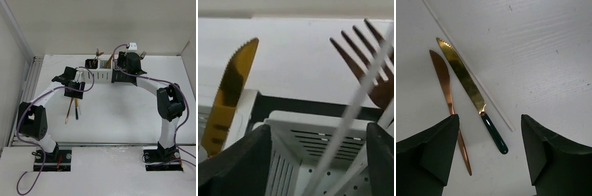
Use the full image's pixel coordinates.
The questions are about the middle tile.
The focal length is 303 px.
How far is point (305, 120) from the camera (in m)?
0.187
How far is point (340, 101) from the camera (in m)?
0.333
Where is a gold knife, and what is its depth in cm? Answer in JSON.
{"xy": [232, 98], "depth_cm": 19.1}
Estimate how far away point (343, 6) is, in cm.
37.3
